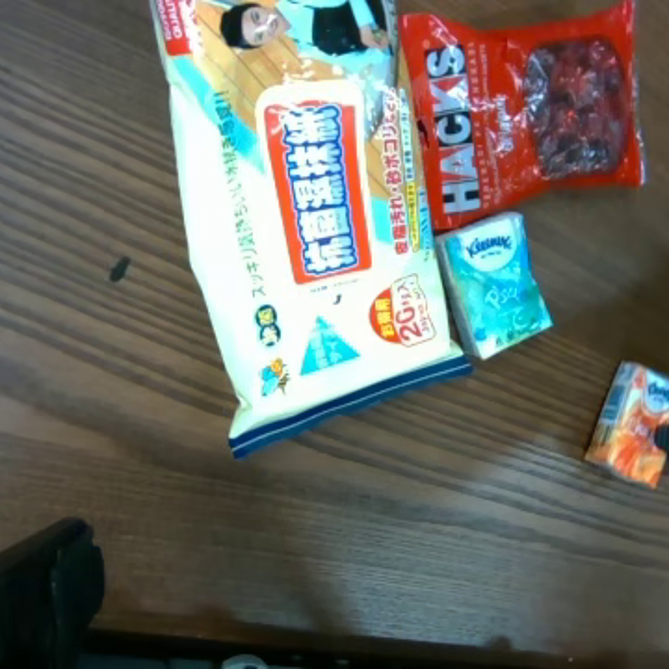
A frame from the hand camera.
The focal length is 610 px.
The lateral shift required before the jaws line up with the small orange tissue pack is 0.17 meters right.
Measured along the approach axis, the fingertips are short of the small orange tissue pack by 0.28 meters.
